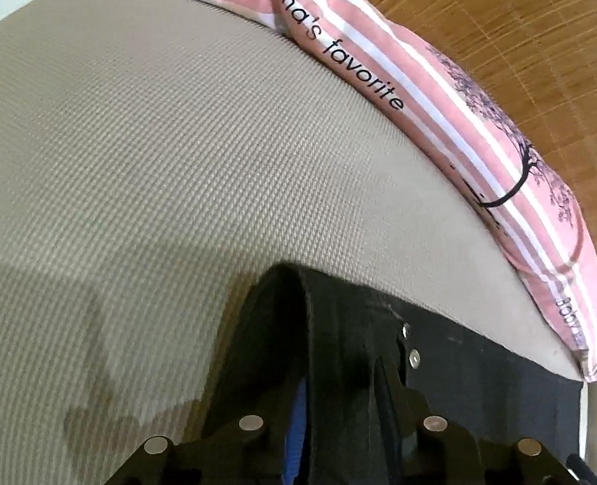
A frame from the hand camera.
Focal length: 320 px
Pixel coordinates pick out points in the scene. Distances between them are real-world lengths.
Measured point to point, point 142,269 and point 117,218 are 2.8 centimeters apart.
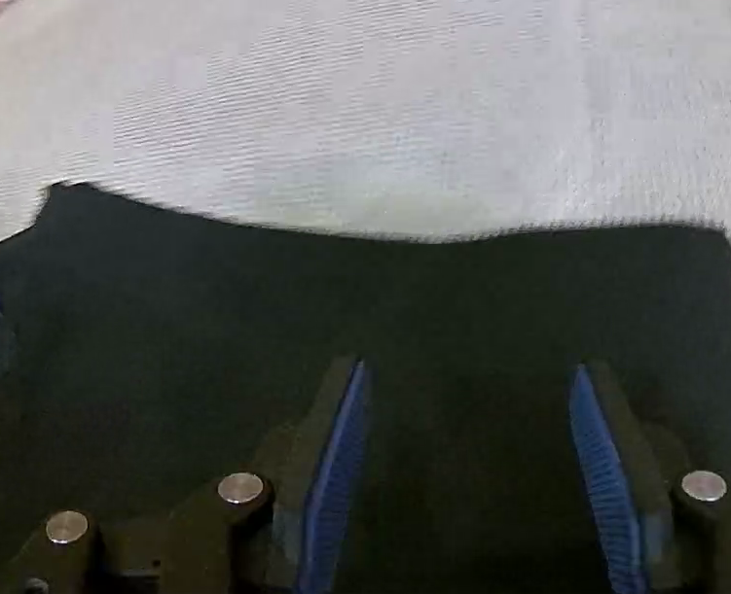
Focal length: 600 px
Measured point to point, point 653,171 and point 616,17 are 7.9 centimeters apart.
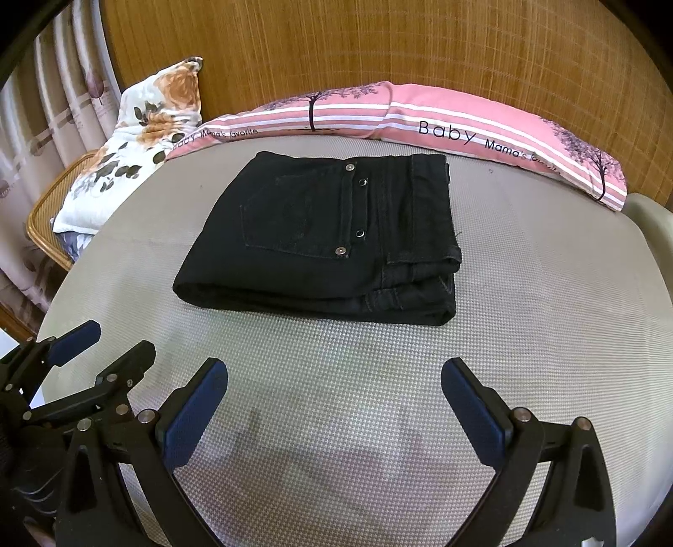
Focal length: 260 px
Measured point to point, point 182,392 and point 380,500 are 15.0 centimeters apart.
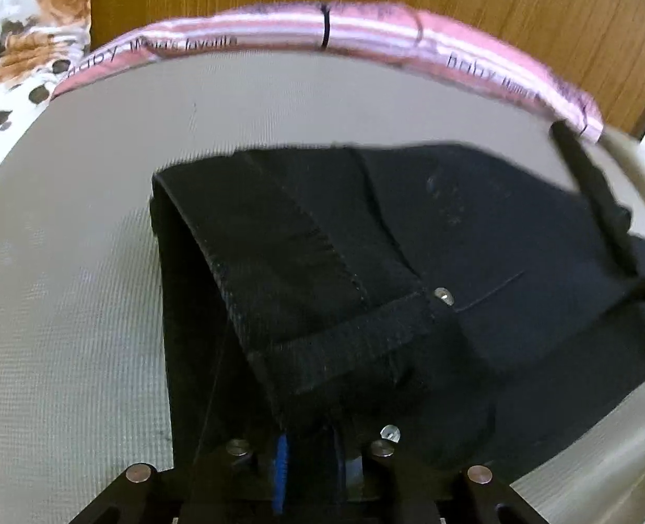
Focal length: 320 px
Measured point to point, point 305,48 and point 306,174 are 29.6 centimeters apart.
